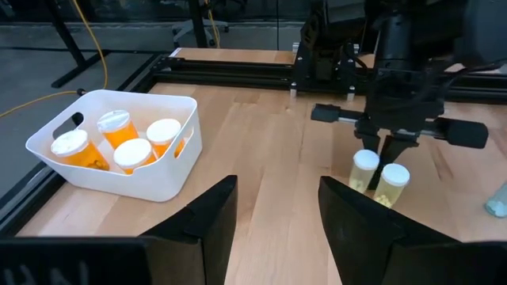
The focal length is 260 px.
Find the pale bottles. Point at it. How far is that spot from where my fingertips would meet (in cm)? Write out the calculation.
Where the fingertips would meet: at (279, 189), depth ≈ 11.0 cm
Pale bottles: at (391, 185), depth ≈ 28.1 cm
Forward = object depth − fingertip depth = 28.1 − 11.0 = 17.1 cm
Right of the fingertips ≈ 14.0 cm
Down from the fingertips ≈ 2.6 cm
Total distance = √(forward² + right² + down²) = √(17.1² + 14.0² + 2.6²) = 22.3 cm
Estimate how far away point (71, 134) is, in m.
0.34
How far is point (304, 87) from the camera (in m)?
0.48
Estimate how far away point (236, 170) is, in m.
0.38
